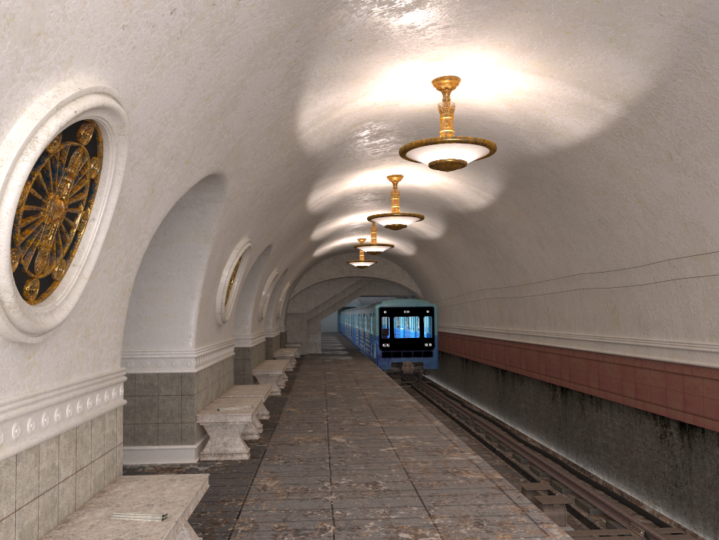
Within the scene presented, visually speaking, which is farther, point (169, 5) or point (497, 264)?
point (497, 264)

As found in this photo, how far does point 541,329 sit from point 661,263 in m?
4.99

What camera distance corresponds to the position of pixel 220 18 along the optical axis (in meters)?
3.74

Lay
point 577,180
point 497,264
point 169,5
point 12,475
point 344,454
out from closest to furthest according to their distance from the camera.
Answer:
point 12,475 < point 169,5 < point 344,454 < point 577,180 < point 497,264

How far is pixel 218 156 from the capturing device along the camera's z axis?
5514 mm

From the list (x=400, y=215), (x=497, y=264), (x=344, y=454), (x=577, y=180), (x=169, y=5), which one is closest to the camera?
(x=169, y=5)

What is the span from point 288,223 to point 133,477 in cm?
774

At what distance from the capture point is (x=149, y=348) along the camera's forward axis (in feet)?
24.1

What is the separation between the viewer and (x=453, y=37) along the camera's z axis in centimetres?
594

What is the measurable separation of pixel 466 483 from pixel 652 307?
377 centimetres

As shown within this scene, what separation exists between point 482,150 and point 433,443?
364 cm

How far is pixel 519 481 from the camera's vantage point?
10.9 metres

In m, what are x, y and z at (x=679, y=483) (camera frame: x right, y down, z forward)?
(3.86, 2.57, 8.10)

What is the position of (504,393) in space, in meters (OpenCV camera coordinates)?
(3.41, 2.89, 15.79)

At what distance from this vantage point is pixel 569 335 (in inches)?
446

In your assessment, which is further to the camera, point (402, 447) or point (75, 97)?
point (402, 447)

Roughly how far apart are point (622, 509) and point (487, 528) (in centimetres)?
486

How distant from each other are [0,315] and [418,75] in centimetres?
507

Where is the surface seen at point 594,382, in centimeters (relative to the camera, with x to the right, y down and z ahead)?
(362, 173, 1034)

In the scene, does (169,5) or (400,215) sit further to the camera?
(400,215)

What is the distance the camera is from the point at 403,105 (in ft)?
25.5

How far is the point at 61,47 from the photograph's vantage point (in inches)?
103

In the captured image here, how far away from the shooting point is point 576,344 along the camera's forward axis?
1102cm
